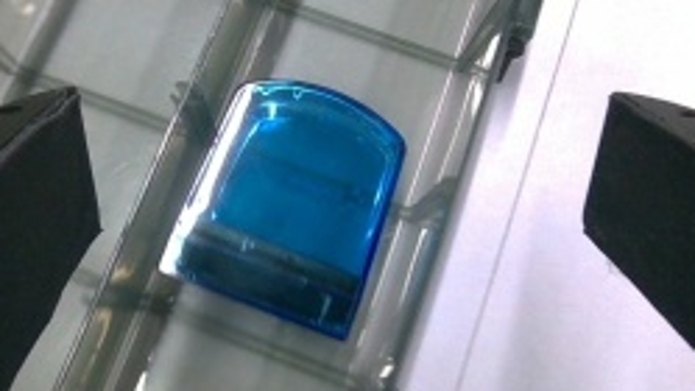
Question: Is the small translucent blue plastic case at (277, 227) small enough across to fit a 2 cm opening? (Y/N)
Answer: N

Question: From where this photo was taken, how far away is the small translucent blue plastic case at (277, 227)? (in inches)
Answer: 6.1 in

